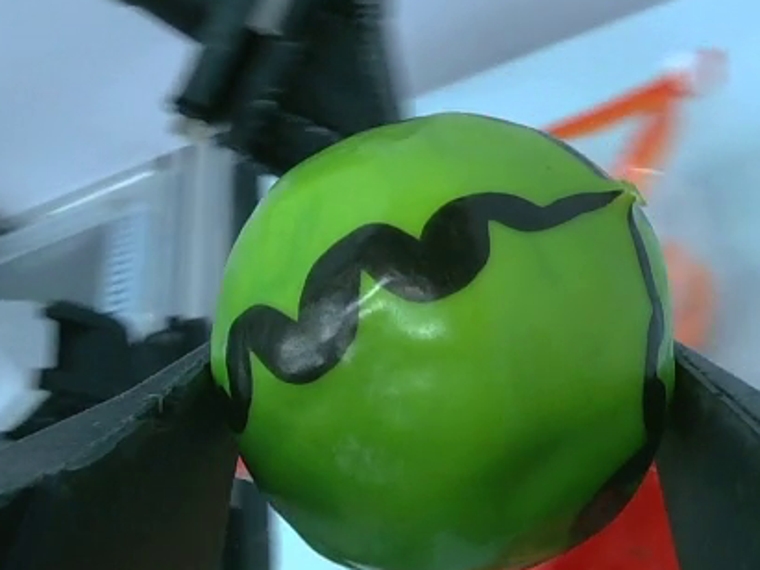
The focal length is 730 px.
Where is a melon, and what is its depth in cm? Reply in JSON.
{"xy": [446, 322], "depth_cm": 10.0}
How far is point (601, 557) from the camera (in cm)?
40.8
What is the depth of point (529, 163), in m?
0.11
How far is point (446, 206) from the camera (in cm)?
10.4
